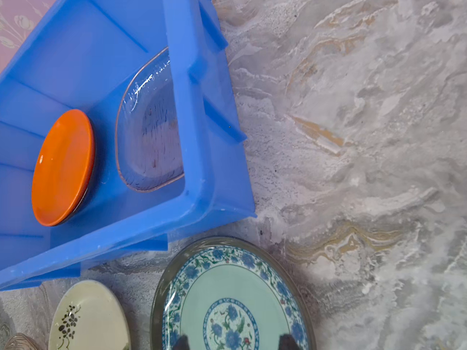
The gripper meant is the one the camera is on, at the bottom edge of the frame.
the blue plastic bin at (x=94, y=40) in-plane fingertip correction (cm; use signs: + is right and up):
(-14.9, 12.2)
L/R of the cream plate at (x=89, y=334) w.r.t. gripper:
left
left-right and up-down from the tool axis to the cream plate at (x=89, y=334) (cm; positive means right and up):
(-17.1, -17.2)
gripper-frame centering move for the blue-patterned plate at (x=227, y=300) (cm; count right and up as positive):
(-0.2, -7.4)
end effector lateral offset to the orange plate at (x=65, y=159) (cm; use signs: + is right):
-23.6
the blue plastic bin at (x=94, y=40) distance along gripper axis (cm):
26.0
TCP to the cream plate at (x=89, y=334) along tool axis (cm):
14.1
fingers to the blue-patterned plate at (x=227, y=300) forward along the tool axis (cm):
9.5
